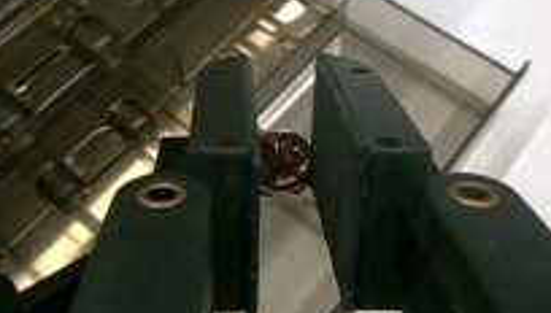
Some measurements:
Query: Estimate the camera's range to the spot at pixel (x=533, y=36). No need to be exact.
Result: 24 cm
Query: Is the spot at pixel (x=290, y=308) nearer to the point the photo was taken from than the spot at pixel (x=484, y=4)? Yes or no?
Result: Yes
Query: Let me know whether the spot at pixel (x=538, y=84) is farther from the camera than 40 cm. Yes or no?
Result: No
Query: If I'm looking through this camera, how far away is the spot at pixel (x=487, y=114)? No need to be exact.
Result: 19 cm
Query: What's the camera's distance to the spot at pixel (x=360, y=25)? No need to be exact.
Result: 22 cm
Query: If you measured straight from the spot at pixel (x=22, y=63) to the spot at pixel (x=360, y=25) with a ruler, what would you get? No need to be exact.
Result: 14 cm
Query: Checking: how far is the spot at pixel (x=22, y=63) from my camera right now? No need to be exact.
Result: 12 cm
